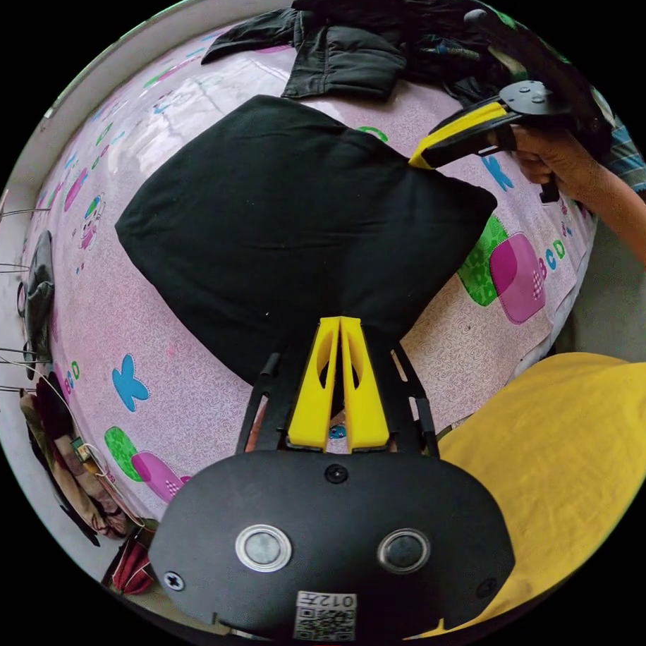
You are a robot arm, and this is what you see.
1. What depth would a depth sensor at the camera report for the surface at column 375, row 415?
68 mm
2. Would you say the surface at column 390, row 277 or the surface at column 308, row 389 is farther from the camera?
the surface at column 390, row 277
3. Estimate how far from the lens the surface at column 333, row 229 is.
154 mm
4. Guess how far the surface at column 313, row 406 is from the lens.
72 mm
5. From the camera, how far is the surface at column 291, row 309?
155 mm
